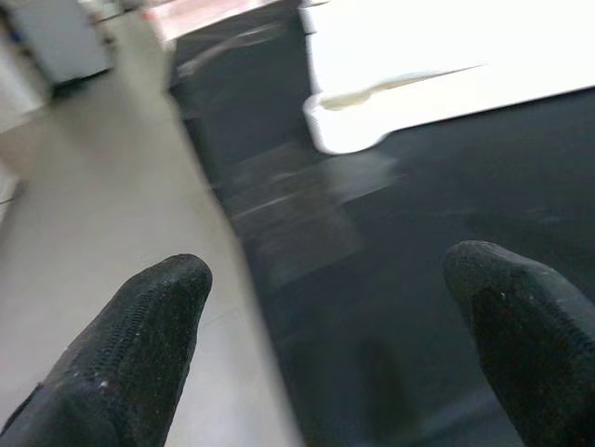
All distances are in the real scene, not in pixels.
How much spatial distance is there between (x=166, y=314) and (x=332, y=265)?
0.555 feet

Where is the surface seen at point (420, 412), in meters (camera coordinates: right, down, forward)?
(0.053, 0.082, 0.168)

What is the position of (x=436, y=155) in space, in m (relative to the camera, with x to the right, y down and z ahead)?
(0.103, -0.055, 0.287)

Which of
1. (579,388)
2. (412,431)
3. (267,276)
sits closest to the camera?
(579,388)

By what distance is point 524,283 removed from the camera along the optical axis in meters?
0.07

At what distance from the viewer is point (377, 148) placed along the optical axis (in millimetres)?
309

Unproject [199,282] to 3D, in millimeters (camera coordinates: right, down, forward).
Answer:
(-26, 14, 95)

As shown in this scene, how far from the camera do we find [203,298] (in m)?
0.10

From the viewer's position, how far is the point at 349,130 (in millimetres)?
311

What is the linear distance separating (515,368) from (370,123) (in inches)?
10.31

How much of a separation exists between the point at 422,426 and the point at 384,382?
0.03 meters

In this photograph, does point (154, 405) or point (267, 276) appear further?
point (267, 276)

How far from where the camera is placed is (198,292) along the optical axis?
0.09 metres

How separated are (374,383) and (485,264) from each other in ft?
0.40

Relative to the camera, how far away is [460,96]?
0.30 meters

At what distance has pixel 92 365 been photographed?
0.198 ft

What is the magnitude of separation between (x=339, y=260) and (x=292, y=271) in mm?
32

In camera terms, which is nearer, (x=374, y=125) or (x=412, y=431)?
(x=412, y=431)

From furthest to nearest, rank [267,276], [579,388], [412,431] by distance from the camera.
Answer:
[267,276], [412,431], [579,388]

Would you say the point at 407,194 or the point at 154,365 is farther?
the point at 407,194

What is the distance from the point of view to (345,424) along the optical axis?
17.4 centimetres

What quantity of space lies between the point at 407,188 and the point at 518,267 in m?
0.20

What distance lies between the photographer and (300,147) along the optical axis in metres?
0.34
